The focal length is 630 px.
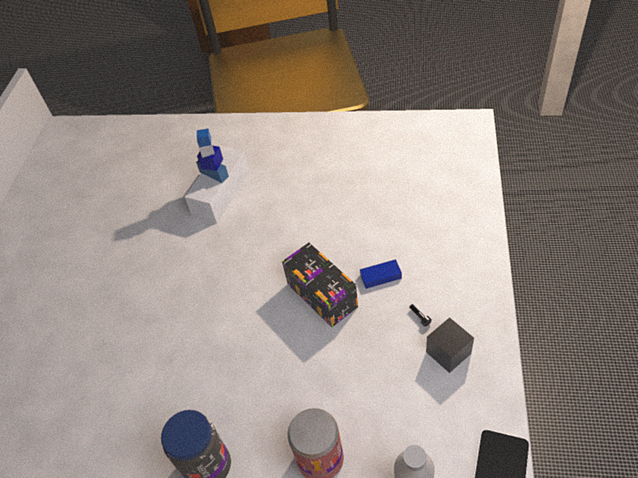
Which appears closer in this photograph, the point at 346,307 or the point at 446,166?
the point at 346,307

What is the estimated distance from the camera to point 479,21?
2.754 meters

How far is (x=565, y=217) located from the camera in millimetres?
2033

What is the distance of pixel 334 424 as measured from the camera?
906mm

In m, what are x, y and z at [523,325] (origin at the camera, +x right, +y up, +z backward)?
(0.584, -0.247, -1.804)

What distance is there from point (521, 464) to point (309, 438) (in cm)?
32.4

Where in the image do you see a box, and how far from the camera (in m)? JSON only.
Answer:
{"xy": [320, 284], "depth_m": 1.105}

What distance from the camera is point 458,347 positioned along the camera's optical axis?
1023 millimetres

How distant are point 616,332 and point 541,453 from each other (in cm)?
43.0

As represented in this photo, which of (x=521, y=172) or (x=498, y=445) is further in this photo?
(x=521, y=172)

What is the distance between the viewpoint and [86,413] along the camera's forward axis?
3.533 feet

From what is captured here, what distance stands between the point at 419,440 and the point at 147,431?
1.464 ft

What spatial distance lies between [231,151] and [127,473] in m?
0.676

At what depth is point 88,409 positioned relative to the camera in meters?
1.081

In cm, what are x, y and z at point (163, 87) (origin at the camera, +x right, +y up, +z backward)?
(-66.5, 64.8, -269.1)

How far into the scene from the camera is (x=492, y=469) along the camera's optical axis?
94.3 centimetres

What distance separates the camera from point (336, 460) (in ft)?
3.041

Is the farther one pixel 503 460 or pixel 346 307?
pixel 346 307
